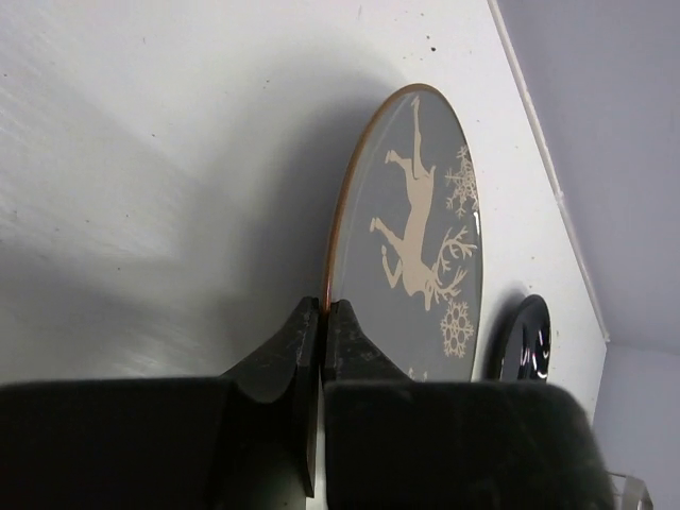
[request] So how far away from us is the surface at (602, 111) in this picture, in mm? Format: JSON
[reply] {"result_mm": 407}
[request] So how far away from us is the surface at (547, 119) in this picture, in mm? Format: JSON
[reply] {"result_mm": 440}
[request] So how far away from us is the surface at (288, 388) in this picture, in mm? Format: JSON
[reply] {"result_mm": 72}
